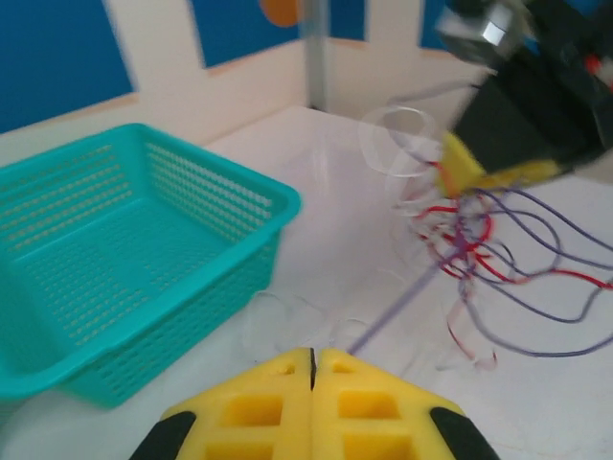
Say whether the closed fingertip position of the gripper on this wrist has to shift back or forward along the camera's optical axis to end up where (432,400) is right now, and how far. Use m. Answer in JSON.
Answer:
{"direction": "back", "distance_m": 0.027}

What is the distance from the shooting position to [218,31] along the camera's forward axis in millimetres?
640

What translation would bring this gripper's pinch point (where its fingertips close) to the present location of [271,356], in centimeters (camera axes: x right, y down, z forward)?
(-3.3, 7.9, 24.3)

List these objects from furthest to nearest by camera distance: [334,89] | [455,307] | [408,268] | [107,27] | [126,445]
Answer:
[334,89] > [107,27] > [408,268] > [455,307] > [126,445]

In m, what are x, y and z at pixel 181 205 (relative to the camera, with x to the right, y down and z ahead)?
(-0.167, -0.032, 0.500)

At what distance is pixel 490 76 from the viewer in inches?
7.86

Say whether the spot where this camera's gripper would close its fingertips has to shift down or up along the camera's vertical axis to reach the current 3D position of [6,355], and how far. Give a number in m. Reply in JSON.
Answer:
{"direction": "down", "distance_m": 0.046}

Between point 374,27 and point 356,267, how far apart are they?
517 millimetres

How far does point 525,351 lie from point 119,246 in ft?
1.505

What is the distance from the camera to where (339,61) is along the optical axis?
0.795m

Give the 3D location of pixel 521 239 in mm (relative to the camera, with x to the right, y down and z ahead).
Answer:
(249, 11, 434)

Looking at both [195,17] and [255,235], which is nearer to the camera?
[255,235]

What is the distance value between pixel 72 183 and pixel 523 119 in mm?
515

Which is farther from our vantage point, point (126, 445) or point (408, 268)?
point (408, 268)

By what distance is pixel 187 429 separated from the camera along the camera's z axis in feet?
0.194

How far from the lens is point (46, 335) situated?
0.352 m

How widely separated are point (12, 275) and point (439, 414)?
1.683 feet

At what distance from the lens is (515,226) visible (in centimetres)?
45.2

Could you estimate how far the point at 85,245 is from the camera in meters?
0.479

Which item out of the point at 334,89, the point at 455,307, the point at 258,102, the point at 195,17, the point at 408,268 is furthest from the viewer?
the point at 334,89

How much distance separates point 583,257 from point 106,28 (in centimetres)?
66.4

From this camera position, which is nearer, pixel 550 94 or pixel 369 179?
pixel 550 94

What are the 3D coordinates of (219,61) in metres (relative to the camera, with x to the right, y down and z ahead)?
(-0.154, -0.296, 0.663)

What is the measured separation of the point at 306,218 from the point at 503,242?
23.9 cm

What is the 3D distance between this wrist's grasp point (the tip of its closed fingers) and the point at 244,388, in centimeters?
2.5

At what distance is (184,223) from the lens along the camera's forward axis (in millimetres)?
498

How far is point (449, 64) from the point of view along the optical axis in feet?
2.117
